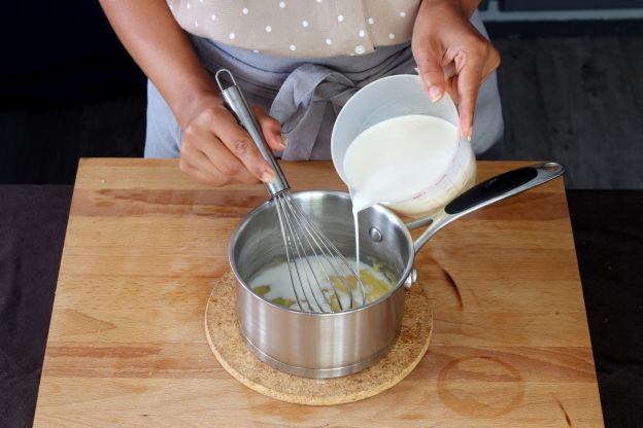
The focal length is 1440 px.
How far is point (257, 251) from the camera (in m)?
1.245
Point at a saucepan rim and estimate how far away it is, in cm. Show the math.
Position in the image: (320, 314)
Edge pixels: (228, 250), (413, 260)
Apparent size = √((413 - 228)² + (260 - 250)²) = 185 px
Real size ≈ 15.7 cm
Depth = focal length · real size / apparent size = 1440 · 15.7 / 185 = 122.2 cm
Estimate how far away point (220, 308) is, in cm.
126.5
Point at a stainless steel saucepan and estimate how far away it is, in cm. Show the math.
Position in the image: (377, 246)
Edge pixels: (244, 335), (553, 163)
Apparent size = √((553 - 244)² + (335 - 163)²) = 354 px
Real size ≈ 29.7 cm
Depth = focal length · real size / apparent size = 1440 · 29.7 / 354 = 120.8 cm
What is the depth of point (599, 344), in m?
1.337
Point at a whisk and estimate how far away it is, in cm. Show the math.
Position in the image: (299, 232)
Edge pixels: (221, 71), (340, 310)
Apparent size = √((340 - 221)² + (310 - 71)²) = 267 px
Real size ≈ 23.1 cm
Depth = focal length · real size / apparent size = 1440 · 23.1 / 267 = 124.6 cm
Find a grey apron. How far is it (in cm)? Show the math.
Position in the image: (309, 96)
Edge pixels: (148, 99), (495, 90)
Apparent size = √((495 - 148)² + (99 - 90)²) = 347 px
Real size ≈ 34.4 cm
Depth = focal length · real size / apparent size = 1440 · 34.4 / 347 = 142.8 cm
